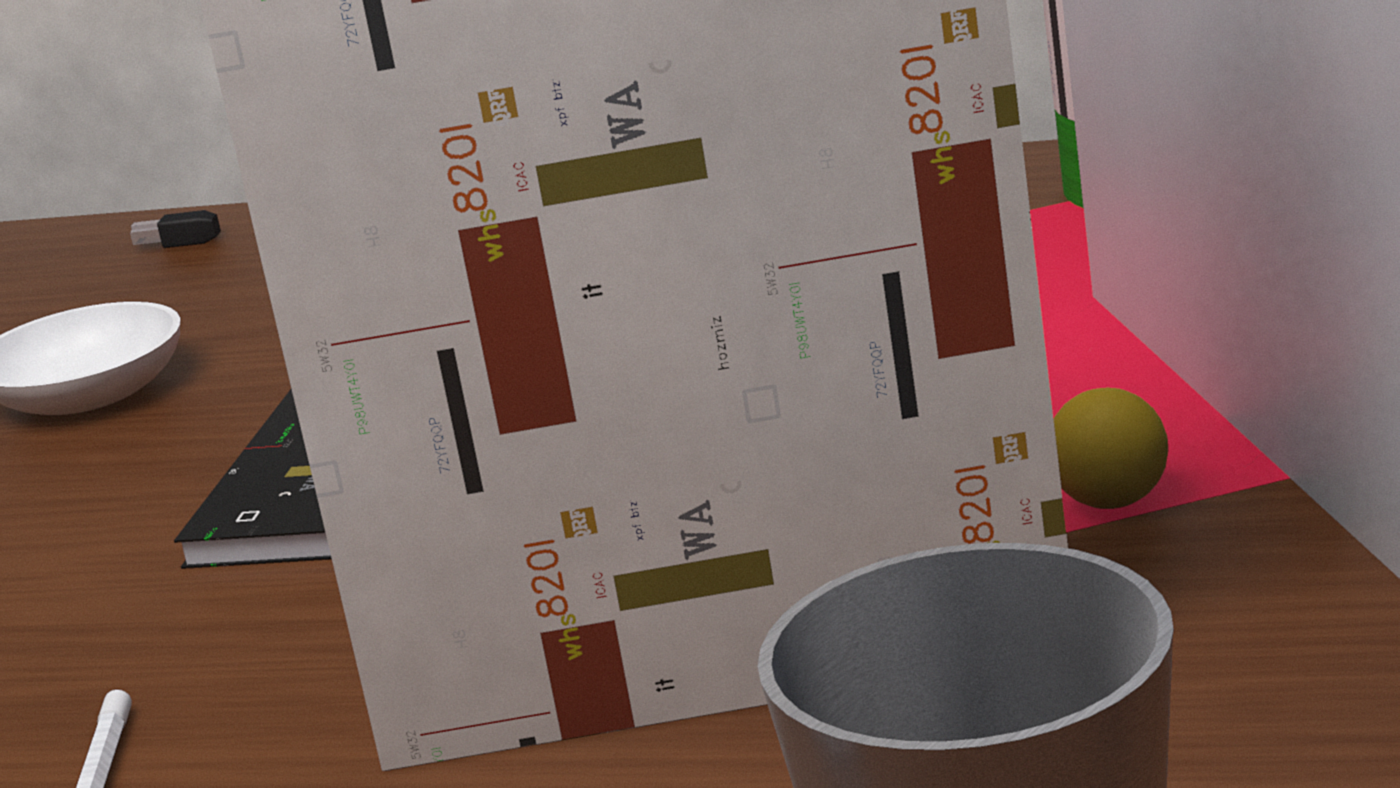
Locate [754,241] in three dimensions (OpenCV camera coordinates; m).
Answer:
(0.015, -0.042, 0.710)

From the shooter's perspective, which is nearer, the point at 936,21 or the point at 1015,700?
the point at 1015,700

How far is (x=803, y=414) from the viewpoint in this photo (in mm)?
730

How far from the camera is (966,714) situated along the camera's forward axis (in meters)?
0.60

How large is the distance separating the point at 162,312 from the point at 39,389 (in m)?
0.08

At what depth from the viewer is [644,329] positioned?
717mm

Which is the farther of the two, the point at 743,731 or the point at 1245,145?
the point at 1245,145

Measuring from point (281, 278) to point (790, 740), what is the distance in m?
0.23

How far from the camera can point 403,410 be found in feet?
2.37

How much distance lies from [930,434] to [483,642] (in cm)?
14.3

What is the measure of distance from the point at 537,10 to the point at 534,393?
109 mm

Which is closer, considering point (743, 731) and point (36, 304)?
point (743, 731)

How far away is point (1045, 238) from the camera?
109.0 cm

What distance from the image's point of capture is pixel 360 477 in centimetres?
72.8

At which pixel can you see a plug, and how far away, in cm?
(177, 229), 126.3 cm

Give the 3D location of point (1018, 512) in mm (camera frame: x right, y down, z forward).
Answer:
(92, 34, 747)

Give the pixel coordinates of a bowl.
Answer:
(84, 353)

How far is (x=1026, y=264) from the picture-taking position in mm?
718

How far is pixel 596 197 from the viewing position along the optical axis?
70.2 cm
